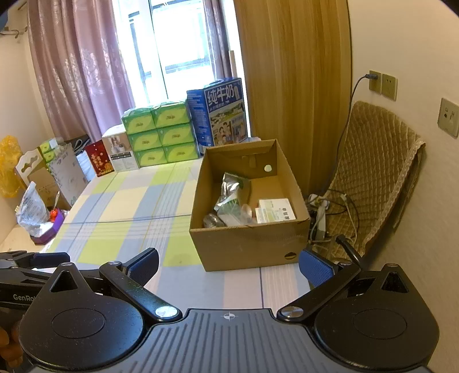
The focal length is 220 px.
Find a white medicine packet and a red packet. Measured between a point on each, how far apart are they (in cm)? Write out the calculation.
White medicine packet: pixel (271, 210), depth ≈ 47.5 cm
Red packet: pixel (96, 150), depth ≈ 80.3 cm
Gap in the image plane ≈ 72.0 cm
Depth gap = 80.3 − 47.5 = 32.8 cm
Total distance = √(gap in the image plane² + depth gap²) = √(72.0² + 32.8²) = 79.1 cm
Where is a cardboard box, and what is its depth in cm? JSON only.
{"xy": [257, 245], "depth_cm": 38.7}
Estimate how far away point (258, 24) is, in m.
0.632
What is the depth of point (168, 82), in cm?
167.9
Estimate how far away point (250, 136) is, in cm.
95.7
